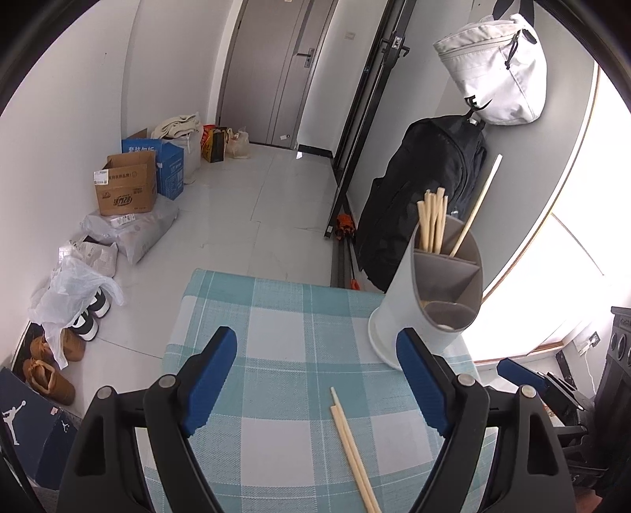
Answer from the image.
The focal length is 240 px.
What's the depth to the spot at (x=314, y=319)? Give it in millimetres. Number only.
322
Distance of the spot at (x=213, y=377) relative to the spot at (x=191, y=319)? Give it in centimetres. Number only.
21.7
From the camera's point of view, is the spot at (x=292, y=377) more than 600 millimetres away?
no
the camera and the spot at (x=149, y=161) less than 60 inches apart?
yes
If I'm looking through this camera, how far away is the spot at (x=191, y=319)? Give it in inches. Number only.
10.4
